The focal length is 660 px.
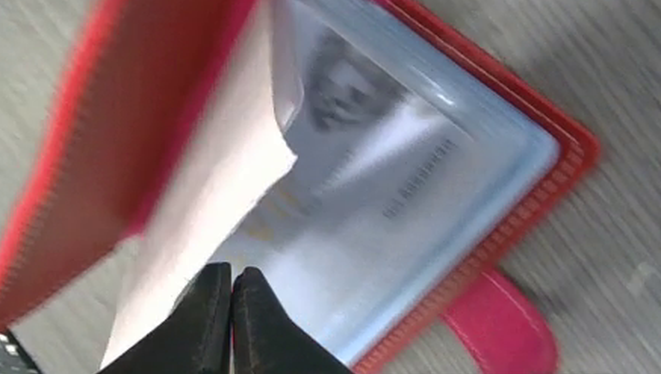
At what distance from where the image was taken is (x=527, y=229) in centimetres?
16.4

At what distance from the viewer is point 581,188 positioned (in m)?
0.156

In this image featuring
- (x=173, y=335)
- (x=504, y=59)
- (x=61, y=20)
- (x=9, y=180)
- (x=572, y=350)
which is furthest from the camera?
(x=9, y=180)

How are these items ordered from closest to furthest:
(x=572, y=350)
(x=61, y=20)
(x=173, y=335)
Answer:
(x=173, y=335) < (x=572, y=350) < (x=61, y=20)

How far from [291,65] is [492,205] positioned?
5.6 cm

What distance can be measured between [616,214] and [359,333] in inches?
2.72

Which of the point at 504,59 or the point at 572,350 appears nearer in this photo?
the point at 504,59

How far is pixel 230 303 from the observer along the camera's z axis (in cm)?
12.1

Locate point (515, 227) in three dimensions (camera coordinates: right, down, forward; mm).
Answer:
(43, 10, 162)

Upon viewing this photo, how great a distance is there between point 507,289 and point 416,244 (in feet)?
0.086

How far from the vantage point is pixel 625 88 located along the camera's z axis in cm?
14.4

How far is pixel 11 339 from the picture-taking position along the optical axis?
0.285 m

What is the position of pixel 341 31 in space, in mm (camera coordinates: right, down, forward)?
(2, -36, 152)

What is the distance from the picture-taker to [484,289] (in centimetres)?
17.1

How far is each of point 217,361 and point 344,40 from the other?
8.4cm

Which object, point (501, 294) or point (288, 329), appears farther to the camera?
point (501, 294)

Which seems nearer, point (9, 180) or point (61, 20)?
point (61, 20)

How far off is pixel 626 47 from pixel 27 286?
0.446 feet

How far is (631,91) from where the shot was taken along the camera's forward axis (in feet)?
0.473

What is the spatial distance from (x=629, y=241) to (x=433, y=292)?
0.151 feet

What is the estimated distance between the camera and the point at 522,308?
168 mm

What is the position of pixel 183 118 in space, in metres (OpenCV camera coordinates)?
(-0.038, -0.017, 0.164)

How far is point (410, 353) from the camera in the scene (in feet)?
0.633
